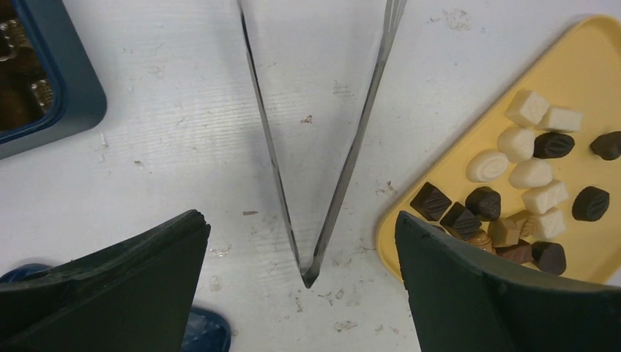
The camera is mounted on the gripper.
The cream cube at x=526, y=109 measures 2.9 centimetres across.
